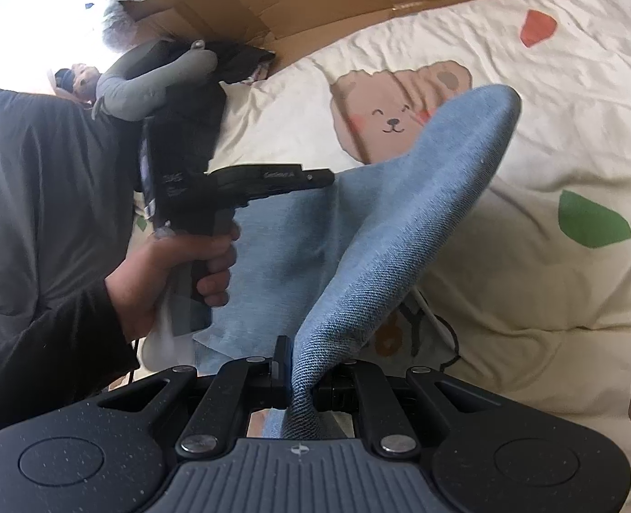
- Distance (point (46,266), point (266,489)) (millimeters): 744
- depth to point (266,489) (millimeters): 43
- camera-to-point (72,199) distance (millimeters): 572
- depth at point (46,266) (millimeters): 543
